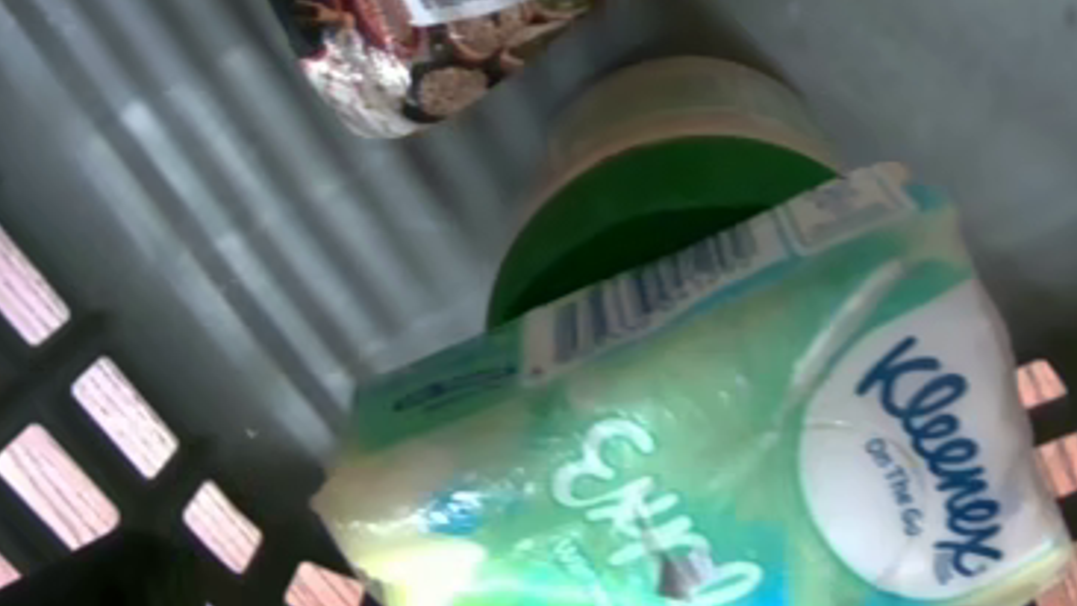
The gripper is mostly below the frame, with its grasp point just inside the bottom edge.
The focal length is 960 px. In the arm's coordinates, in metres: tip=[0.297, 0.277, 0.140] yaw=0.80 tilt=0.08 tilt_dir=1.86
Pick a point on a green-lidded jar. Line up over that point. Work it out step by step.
Green-lidded jar: at (690, 145)
Going straight down, the gripper lands at: (632, 532)
Gap right in the picture ≈ 0.010 m
Gap up in the picture ≈ 0.029 m
Picture right, in the arm's axes = (cos(yaw), sin(yaw)) = (cos(0.80), sin(0.80)) = (0.697, 0.717)
Picture up, in the arm's axes = (-sin(yaw), cos(yaw)) = (-0.717, 0.697)
Move = gap right * picture right + gap up * picture up = 0.010 * (0.697, 0.717) + 0.029 * (-0.717, 0.697) = (-0.014, 0.027) m
Target = tip + move = (0.297, 0.277) + (-0.014, 0.027) = (0.283, 0.304) m
Distance to move = sqrt((-0.014)^2 + 0.027^2) = 0.030 m
Lined up before the move (within 0.02 m)? 0.030 >= 0.02, so no
